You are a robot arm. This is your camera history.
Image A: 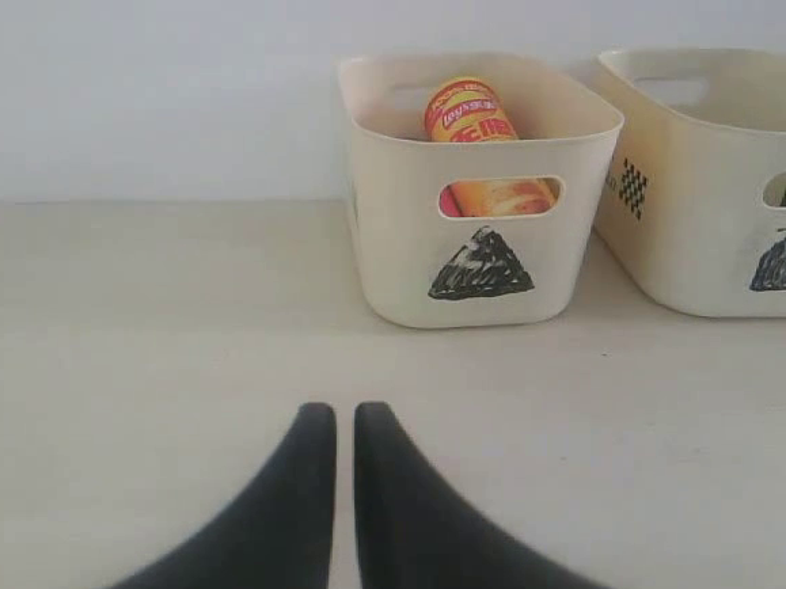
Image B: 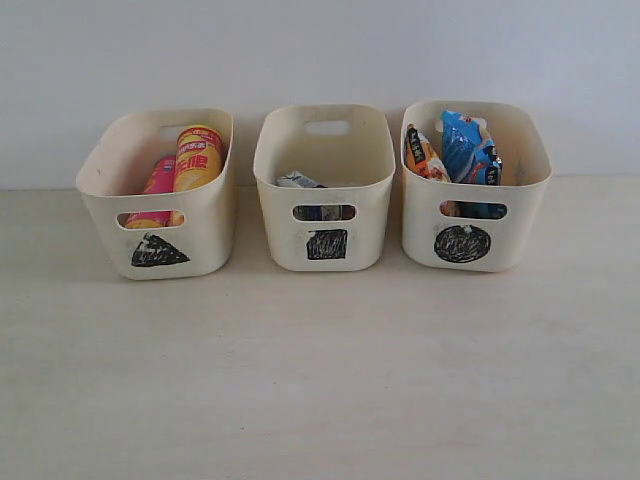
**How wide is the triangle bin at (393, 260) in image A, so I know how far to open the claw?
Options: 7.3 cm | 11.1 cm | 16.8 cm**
16.8 cm

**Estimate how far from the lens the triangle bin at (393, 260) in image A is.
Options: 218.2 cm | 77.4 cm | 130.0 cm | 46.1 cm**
46.1 cm

